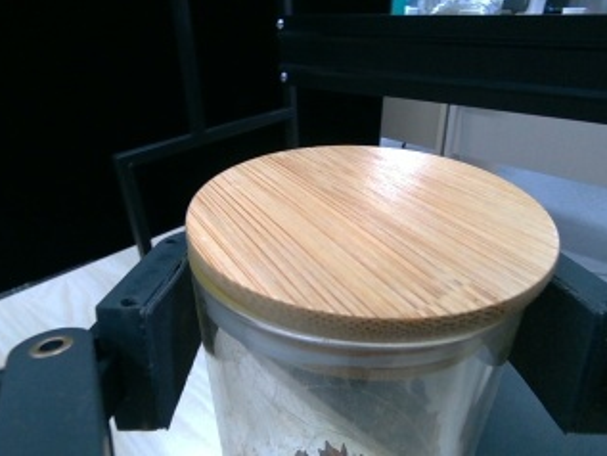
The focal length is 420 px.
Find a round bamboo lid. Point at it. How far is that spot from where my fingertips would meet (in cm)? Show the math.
Where the fingertips would meet: at (340, 250), depth: about 11.2 cm
Round bamboo lid: at (360, 242), depth: about 6.3 cm
Ahead = object depth - fingertip depth = 6.3 - 11.2 = -4.9 cm
Right of the fingertips: about -0.1 cm
Down from the fingertips: about -0.4 cm
Distance = sqrt(ahead^2 + right^2 + down^2) = sqrt((-4.9)^2 + (-0.1)^2 + (-0.4)^2) = 4.9 cm
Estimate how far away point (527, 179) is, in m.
2.34
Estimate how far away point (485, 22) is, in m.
0.30
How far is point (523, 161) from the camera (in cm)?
149.0
